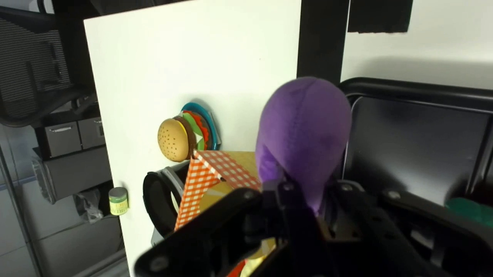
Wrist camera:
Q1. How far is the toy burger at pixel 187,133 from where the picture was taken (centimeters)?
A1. 39.1cm

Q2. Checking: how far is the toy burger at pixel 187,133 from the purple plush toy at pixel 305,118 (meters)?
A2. 0.271m

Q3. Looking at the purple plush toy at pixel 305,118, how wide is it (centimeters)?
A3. 5.0cm

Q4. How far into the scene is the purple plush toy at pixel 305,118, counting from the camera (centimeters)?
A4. 14.4cm

